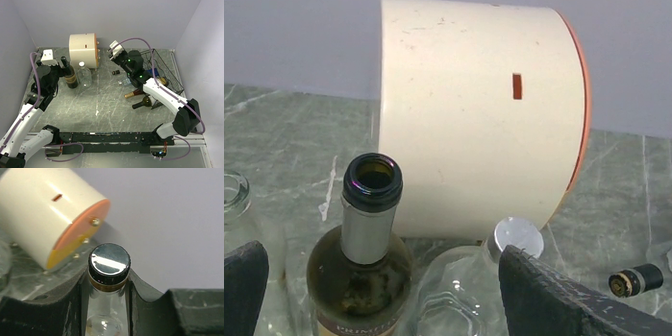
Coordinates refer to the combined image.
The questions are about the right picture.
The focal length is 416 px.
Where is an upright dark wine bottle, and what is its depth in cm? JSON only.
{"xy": [362, 287], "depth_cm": 26.2}
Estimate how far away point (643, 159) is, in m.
0.65
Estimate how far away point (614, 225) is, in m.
0.57
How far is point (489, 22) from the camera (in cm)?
35.5
